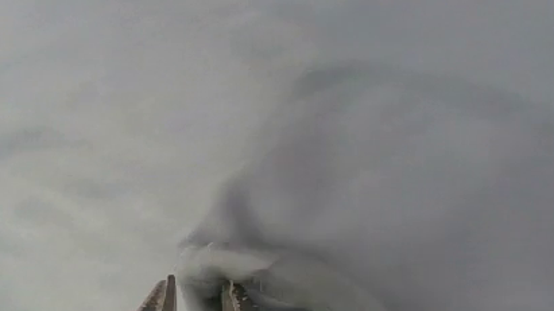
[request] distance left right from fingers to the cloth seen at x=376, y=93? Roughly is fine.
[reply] 2 inches right.
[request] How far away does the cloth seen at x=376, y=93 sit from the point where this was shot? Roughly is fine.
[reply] 7 inches.
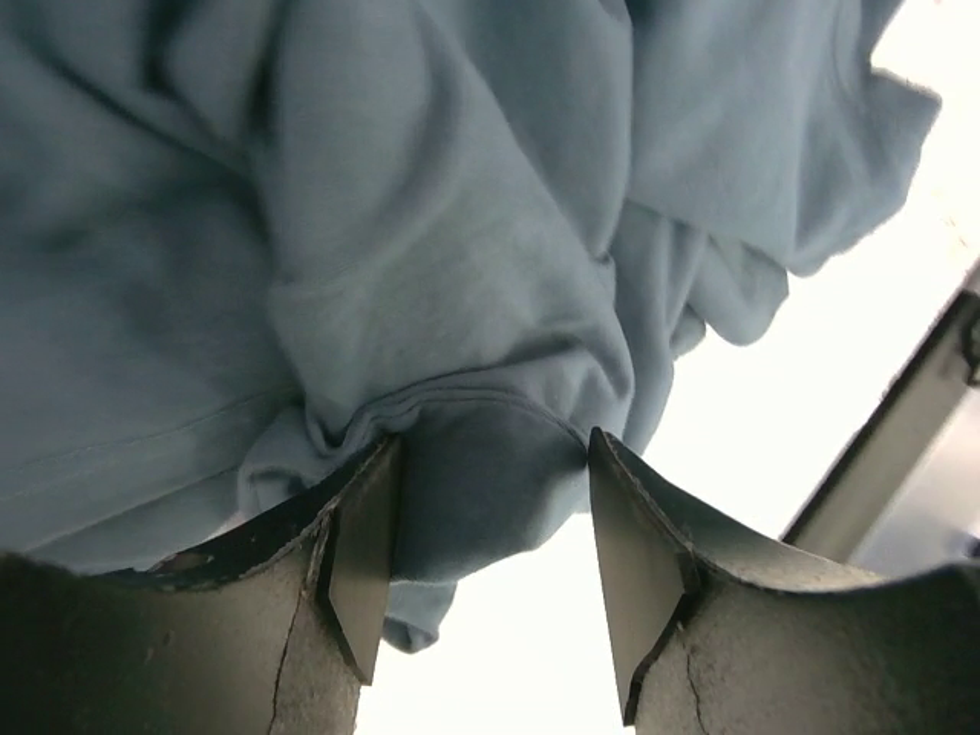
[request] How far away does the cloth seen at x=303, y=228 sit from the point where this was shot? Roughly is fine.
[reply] 4 inches.
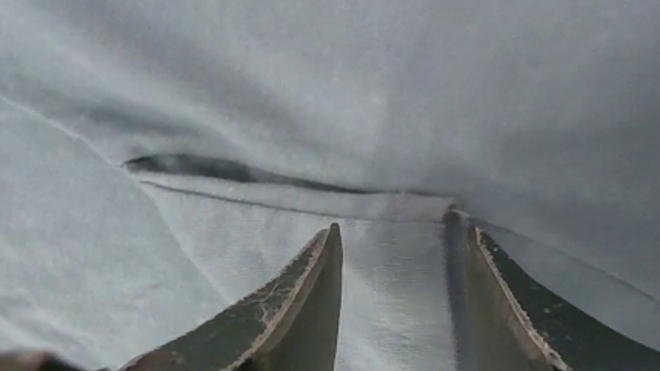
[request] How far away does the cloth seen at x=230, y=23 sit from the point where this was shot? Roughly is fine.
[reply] 7 inches.
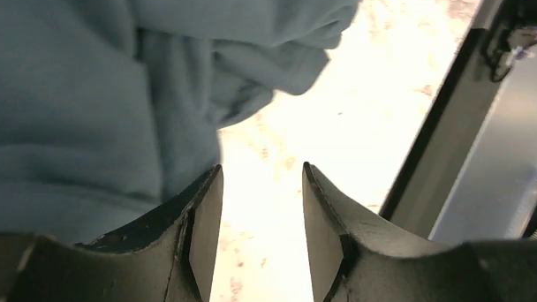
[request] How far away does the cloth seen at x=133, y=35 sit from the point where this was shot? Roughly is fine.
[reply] 6 inches.
